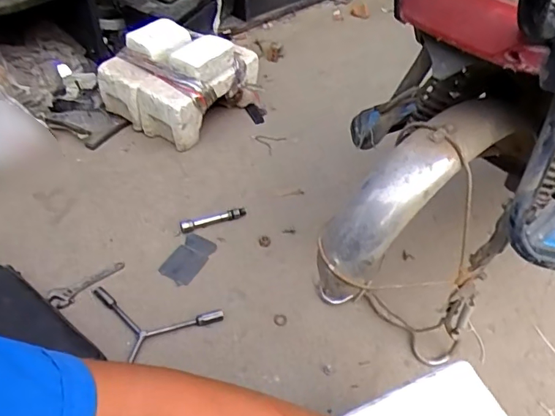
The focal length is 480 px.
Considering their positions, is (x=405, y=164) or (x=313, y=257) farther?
(x=313, y=257)

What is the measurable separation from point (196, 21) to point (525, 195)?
1187mm

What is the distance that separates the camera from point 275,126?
130.8cm

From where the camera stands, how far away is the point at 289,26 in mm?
1708

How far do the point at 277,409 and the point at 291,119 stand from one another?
107.2cm

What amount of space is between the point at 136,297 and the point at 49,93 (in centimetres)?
68.1

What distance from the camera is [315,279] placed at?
0.899m

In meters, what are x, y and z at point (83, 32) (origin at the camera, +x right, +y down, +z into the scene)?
(-0.529, -0.479, 1.301)

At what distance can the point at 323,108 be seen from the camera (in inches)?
54.96

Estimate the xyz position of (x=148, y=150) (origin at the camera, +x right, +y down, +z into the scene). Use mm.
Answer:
(-309, -137, 1145)

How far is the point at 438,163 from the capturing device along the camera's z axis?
544 mm

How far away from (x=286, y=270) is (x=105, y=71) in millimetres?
639

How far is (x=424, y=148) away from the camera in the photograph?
542 millimetres

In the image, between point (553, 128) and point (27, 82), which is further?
point (27, 82)

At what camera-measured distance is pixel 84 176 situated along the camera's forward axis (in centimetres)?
105.6

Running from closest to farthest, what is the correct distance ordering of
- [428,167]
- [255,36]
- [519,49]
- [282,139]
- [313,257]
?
1. [519,49]
2. [428,167]
3. [313,257]
4. [282,139]
5. [255,36]

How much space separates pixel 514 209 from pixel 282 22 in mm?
1391

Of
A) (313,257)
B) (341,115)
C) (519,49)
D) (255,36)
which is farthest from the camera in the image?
(255,36)

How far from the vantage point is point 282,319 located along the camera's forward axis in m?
0.839

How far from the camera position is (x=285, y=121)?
132.4 cm

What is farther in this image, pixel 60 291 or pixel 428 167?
pixel 60 291

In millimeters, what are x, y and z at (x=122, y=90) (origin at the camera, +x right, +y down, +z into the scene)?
(-353, -269, 1093)

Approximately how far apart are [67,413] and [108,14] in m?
1.449
